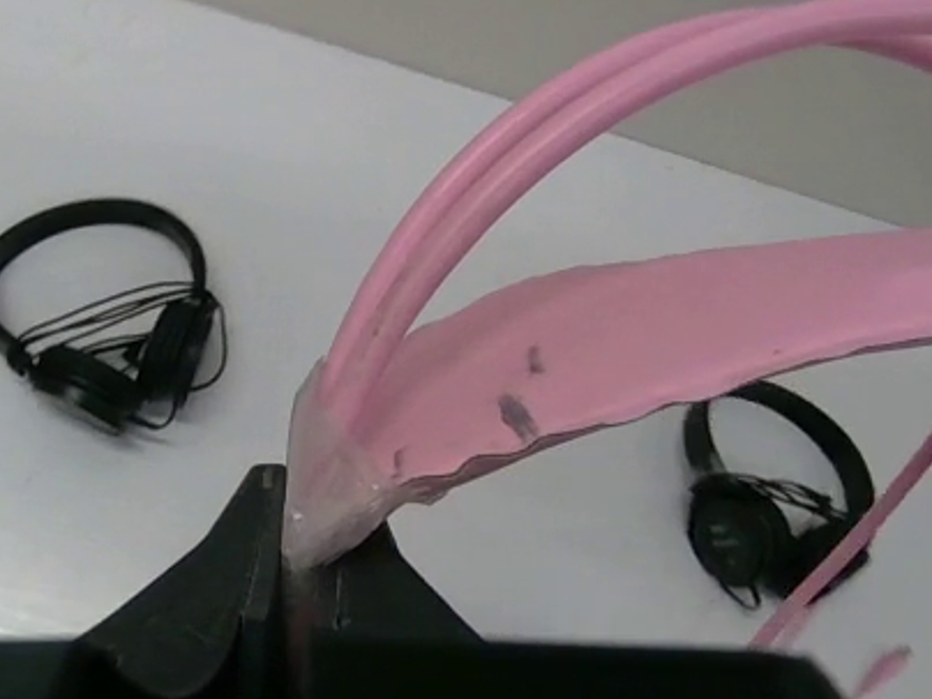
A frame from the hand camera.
Would tapping the earcup at (98,393) from the right move it closer to the middle of the image?
Answer: No
If a camera's view just spans the headphones at (61,354), would the earcup at (98,393) at that same distance fit inside it too?
Answer: Yes
